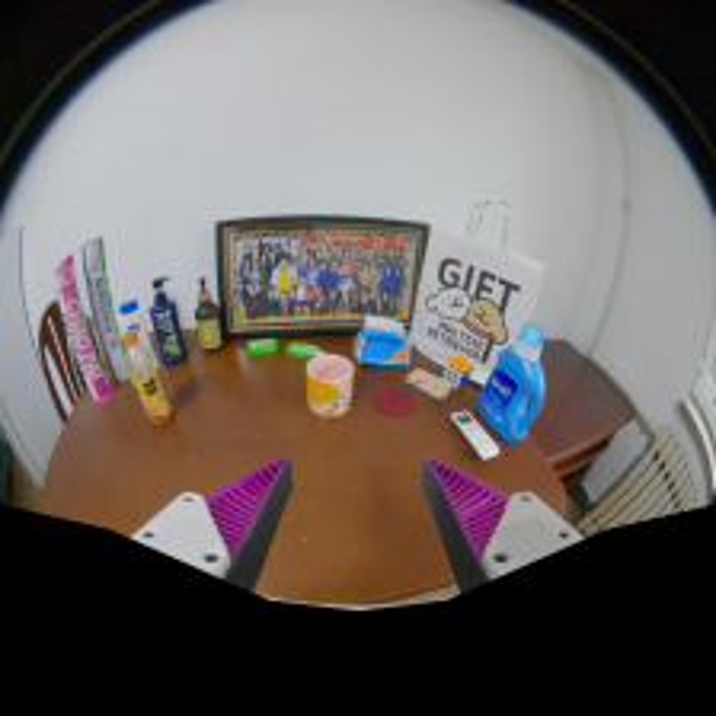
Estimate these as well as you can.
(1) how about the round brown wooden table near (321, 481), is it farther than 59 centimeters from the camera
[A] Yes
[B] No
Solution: B
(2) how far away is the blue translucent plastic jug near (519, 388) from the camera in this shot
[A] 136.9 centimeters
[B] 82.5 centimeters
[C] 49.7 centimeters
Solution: C
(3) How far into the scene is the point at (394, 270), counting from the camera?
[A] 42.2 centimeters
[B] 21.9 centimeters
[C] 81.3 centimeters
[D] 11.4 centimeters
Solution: C
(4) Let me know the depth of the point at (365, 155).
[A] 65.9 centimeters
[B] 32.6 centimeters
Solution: A
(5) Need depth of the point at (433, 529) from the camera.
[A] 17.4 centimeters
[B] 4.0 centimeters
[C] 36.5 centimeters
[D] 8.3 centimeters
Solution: C
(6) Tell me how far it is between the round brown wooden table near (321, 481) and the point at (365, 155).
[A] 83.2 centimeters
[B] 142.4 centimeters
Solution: A
